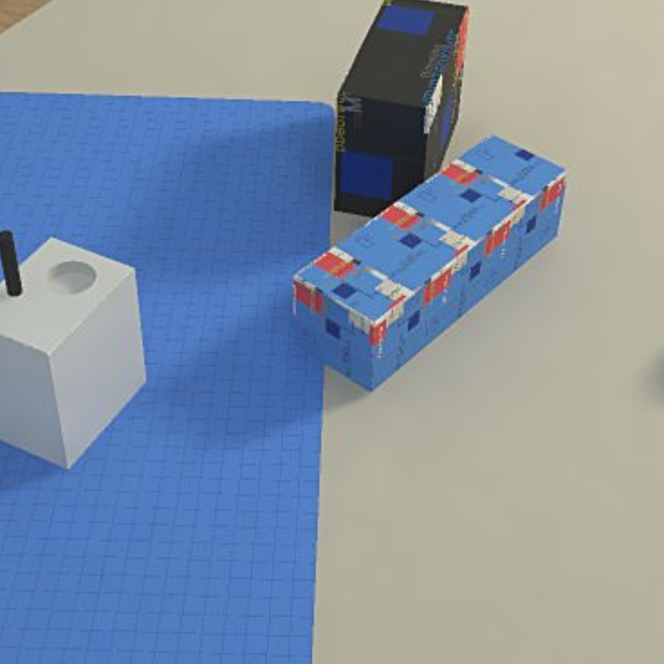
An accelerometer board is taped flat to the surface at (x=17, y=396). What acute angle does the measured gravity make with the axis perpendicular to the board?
90°.
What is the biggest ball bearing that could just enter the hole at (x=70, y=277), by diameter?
24 millimeters.
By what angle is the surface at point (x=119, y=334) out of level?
90°.
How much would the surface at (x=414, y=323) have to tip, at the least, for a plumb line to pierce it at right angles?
90°.
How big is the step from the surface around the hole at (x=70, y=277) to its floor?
7 millimeters.
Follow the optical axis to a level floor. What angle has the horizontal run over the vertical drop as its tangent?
47°.
